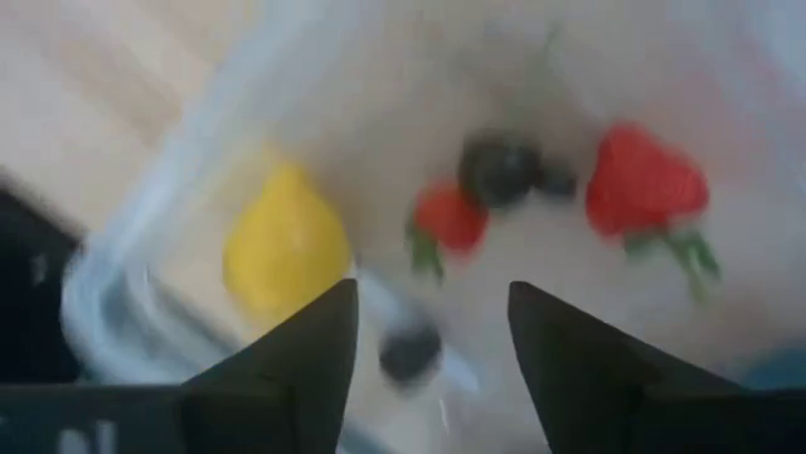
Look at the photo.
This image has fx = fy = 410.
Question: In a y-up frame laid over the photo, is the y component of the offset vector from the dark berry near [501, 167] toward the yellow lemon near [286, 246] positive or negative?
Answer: negative

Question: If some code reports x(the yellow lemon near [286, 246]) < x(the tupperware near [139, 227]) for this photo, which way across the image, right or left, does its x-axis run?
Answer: left

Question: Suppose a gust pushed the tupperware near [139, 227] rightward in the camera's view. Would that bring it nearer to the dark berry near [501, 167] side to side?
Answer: yes

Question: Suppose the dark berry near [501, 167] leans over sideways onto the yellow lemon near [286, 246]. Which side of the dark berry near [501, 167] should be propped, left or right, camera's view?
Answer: left

